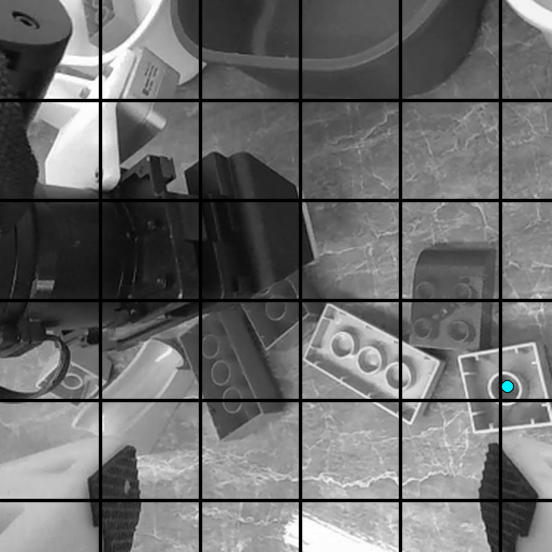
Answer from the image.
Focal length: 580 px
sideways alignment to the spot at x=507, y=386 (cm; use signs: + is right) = +8.0
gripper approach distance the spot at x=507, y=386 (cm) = 11.4
